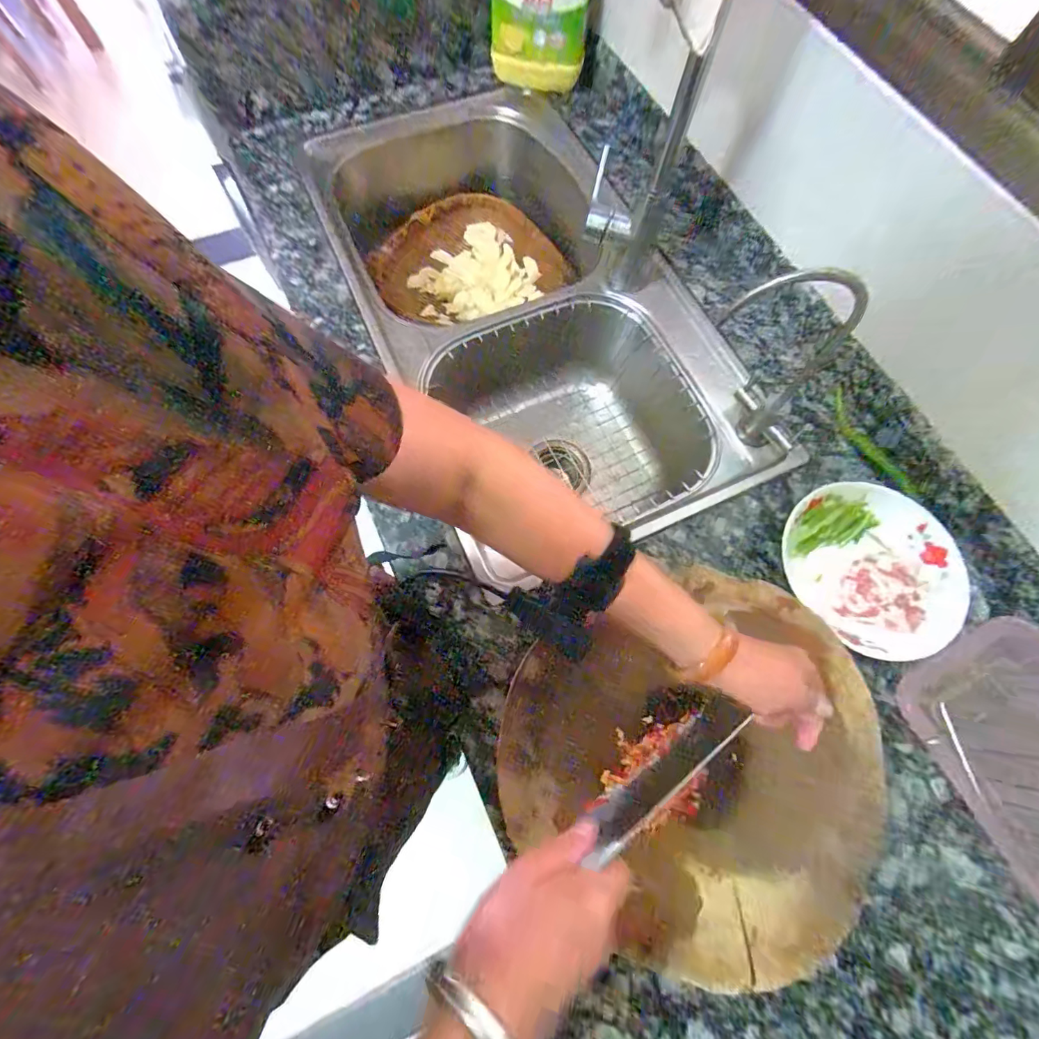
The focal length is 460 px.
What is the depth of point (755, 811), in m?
0.377
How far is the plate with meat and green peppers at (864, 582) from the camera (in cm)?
49.7
